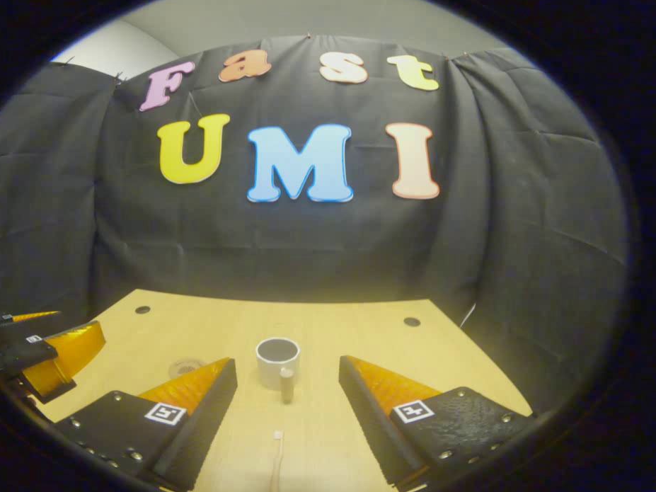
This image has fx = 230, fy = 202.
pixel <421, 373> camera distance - 0.409 m
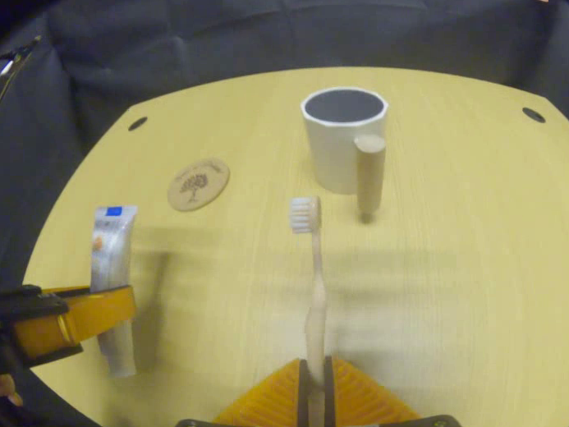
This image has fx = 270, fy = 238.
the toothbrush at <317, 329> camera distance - 0.131 m
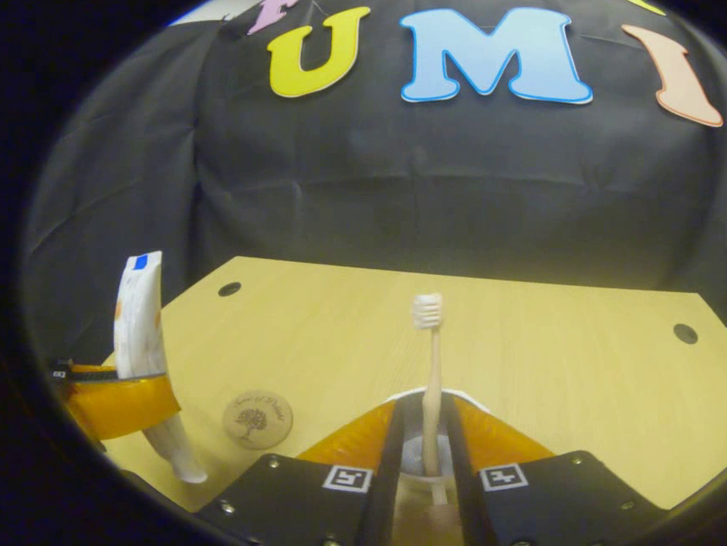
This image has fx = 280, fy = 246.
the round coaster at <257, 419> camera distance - 0.247 m
